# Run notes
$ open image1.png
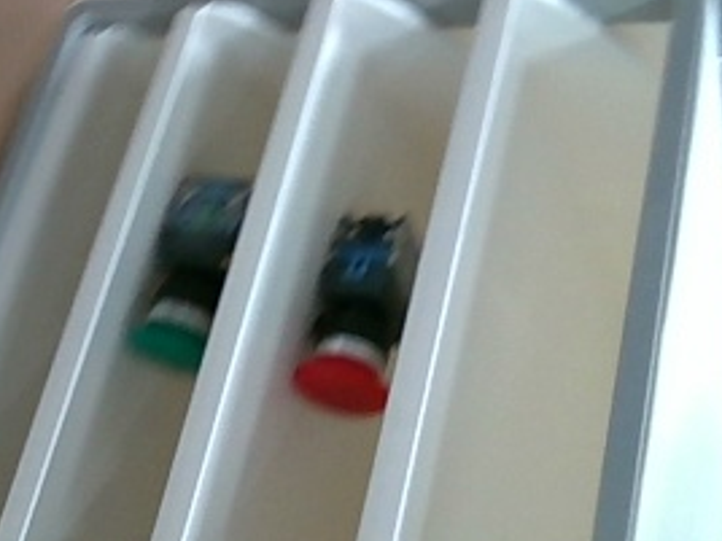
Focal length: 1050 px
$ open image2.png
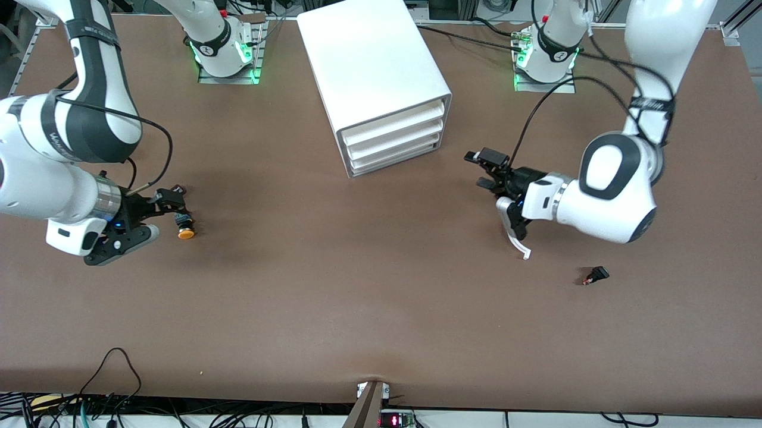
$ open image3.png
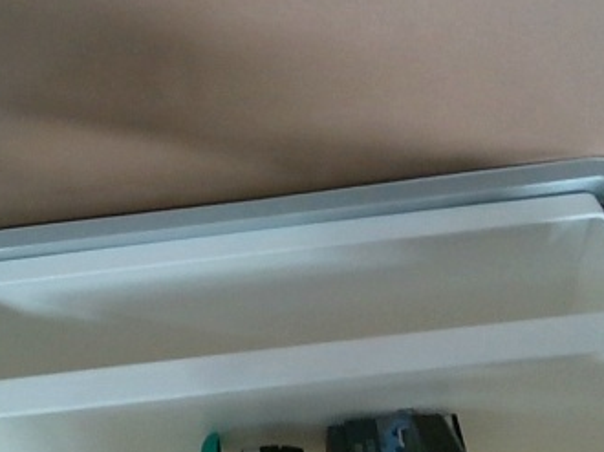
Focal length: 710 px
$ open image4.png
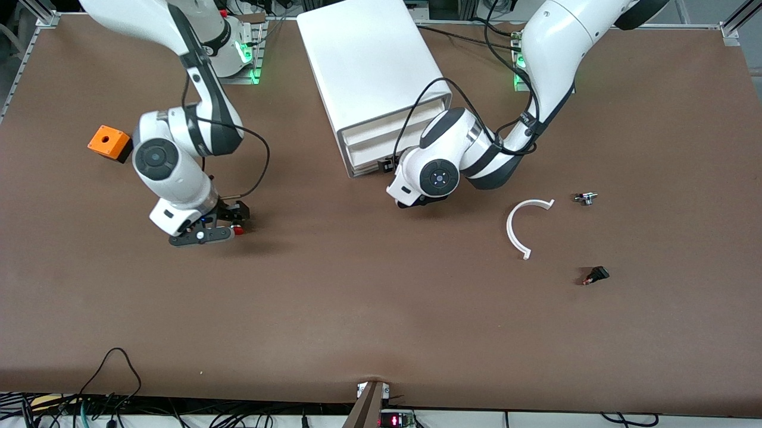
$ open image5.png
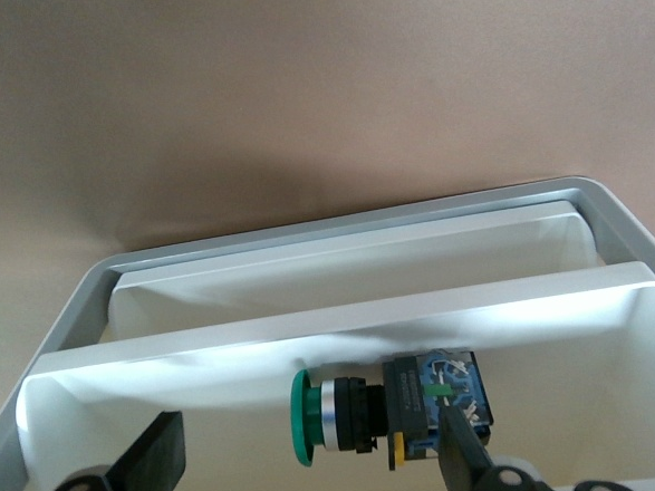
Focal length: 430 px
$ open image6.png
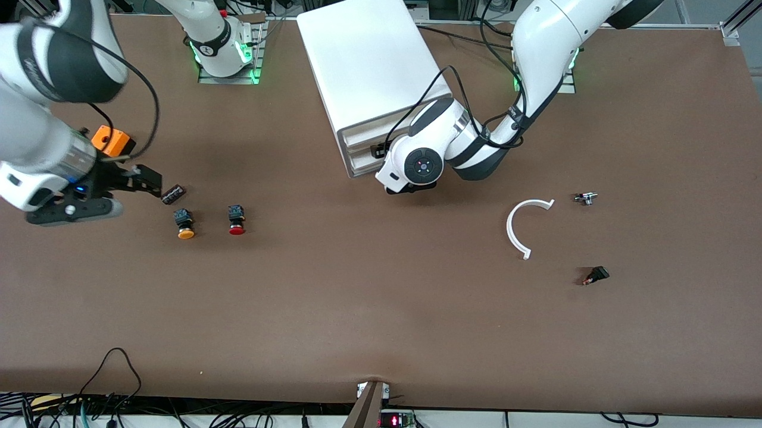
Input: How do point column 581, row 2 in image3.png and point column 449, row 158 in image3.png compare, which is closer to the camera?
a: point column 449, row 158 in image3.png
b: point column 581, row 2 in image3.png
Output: b
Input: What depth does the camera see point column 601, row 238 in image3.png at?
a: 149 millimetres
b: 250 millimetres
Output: b
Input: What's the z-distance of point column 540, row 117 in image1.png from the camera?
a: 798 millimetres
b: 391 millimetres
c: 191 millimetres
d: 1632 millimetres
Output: b
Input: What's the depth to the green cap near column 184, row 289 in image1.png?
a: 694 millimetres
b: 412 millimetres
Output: b
